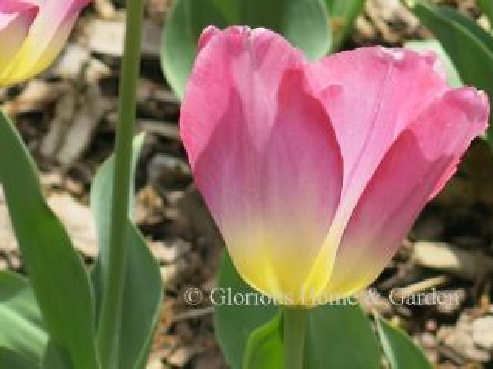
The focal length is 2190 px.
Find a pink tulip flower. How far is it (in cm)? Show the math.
Location: (320, 157)
Edges: (193, 163), (484, 129)
Size in pixels = √((484 - 193)² + (163 - 129)²) = 293 px
Actual size ≈ 6.8 cm
Depth = focal length · actual size / size in pixels = 2190 · 6.8 / 293 = 50.8 cm
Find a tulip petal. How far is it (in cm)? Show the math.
Location: (261, 155)
Edges: (233, 28), (295, 301)
Size in pixels = √((295 - 233)² + (301 - 28)²) = 280 px
Actual size ≈ 6.5 cm
Depth = focal length · actual size / size in pixels = 2190 · 6.5 / 280 = 50.8 cm
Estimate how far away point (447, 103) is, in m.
0.505
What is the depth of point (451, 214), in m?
0.944
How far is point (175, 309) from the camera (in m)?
0.866
